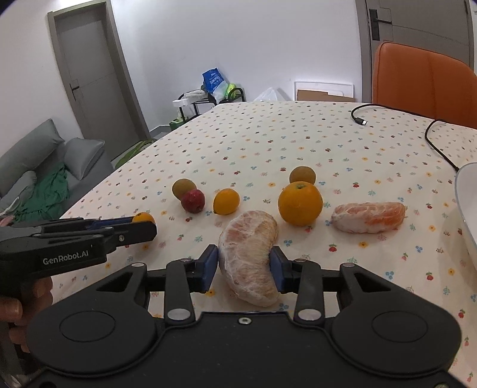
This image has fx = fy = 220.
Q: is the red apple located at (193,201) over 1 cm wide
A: yes
